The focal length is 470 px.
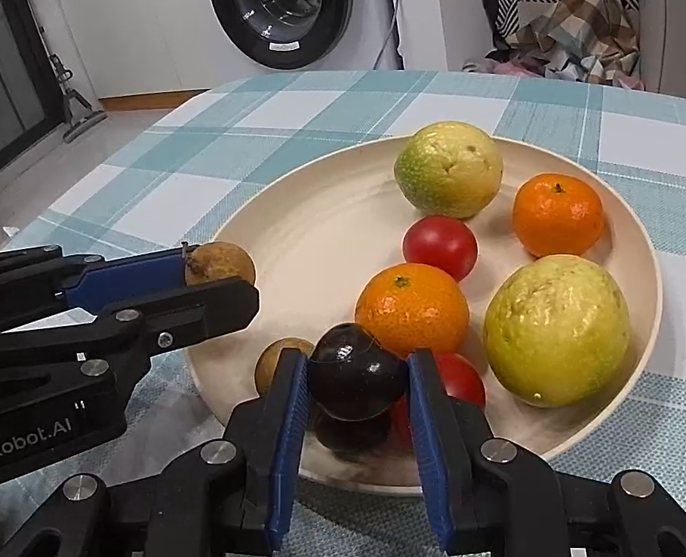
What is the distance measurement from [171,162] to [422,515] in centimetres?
33.4

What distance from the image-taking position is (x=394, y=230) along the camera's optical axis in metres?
0.232

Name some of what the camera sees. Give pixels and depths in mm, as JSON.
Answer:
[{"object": "plate", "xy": [318, 228], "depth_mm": 245}, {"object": "dark plum", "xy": [355, 370], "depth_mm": 115}]

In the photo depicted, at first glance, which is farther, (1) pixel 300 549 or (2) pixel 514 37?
(2) pixel 514 37

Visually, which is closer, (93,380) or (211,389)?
(93,380)

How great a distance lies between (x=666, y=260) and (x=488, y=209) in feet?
0.313

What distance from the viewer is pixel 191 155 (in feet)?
1.194

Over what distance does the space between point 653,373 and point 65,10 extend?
256.9 centimetres

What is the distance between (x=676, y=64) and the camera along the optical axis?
1.964 ft

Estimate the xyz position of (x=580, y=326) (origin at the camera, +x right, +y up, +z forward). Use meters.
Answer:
(0.066, -0.014, 0.117)

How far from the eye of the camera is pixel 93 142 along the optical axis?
1.842 metres

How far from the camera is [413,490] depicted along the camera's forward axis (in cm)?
11.4

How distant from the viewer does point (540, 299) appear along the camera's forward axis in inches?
4.90

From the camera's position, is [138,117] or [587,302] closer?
[587,302]

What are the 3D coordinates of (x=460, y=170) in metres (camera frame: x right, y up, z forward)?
(0.052, 0.047, 0.196)

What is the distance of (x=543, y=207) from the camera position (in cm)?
17.7

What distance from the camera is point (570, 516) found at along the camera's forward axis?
67 millimetres

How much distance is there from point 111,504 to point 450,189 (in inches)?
6.99
